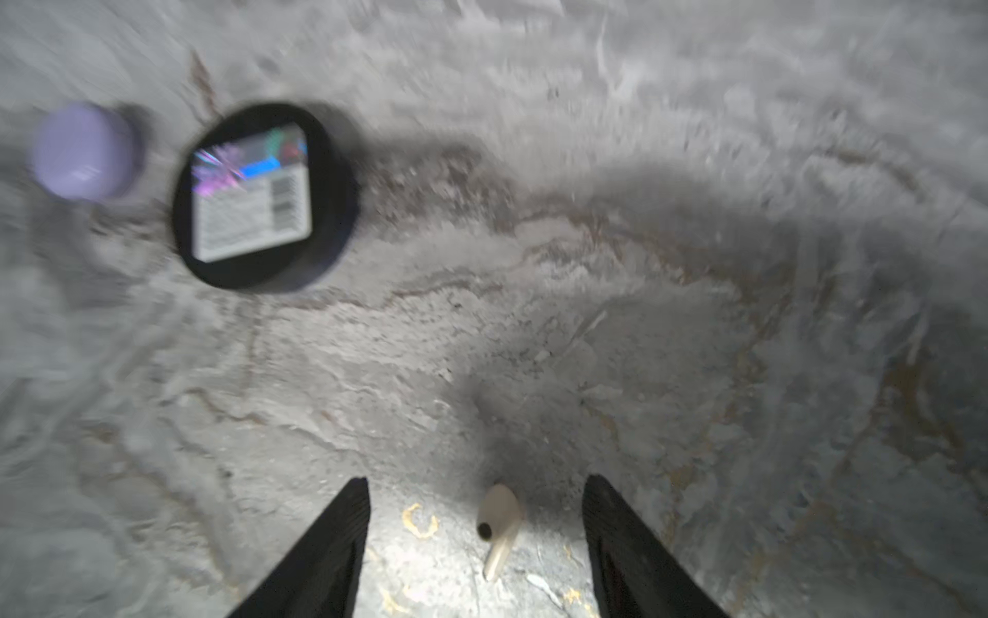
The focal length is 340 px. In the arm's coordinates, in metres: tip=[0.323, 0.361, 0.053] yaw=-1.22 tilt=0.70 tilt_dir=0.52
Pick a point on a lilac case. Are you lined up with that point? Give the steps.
Lilac case: at (83, 153)
Going straight down, the gripper lands at: (496, 465)
Error right in the picture ≈ -0.212 m
Error up in the picture ≈ 0.136 m
Picture right, in the arm's axes = (cos(yaw), sin(yaw)) = (cos(-1.22), sin(-1.22)) = (0.344, -0.939)
Picture up, in the arm's axes = (-sin(yaw), cos(yaw)) = (0.939, 0.344)
Move = error right × picture right + error up × picture up = -0.212 × (0.344, -0.939) + 0.136 × (0.939, 0.344) = (0.055, 0.246) m
Target = tip + move = (0.323, 0.361) + (0.055, 0.246) = (0.378, 0.607) m
Length of the move = √(0.055² + 0.246²) = 0.252 m
Lined up (within 0.02 m)? 0.252 ≥ 0.02, so no
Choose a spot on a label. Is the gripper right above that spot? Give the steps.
Label: at (256, 196)
Going straight down, the gripper lands at: (496, 465)
Error right in the picture ≈ -0.101 m
Error up in the picture ≈ 0.102 m
Picture right, in the arm's axes = (cos(yaw), sin(yaw)) = (cos(-1.22), sin(-1.22)) = (0.344, -0.939)
Picture up, in the arm's axes = (-sin(yaw), cos(yaw)) = (0.939, 0.344)
Move = error right × picture right + error up × picture up = -0.101 × (0.344, -0.939) + 0.102 × (0.939, 0.344) = (0.061, 0.130) m
Target = tip + move = (0.323, 0.361) + (0.061, 0.130) = (0.384, 0.491) m
Length of the move = √(0.061² + 0.130²) = 0.144 m
Lined up (within 0.02 m)? 0.144 ≥ 0.02, so no
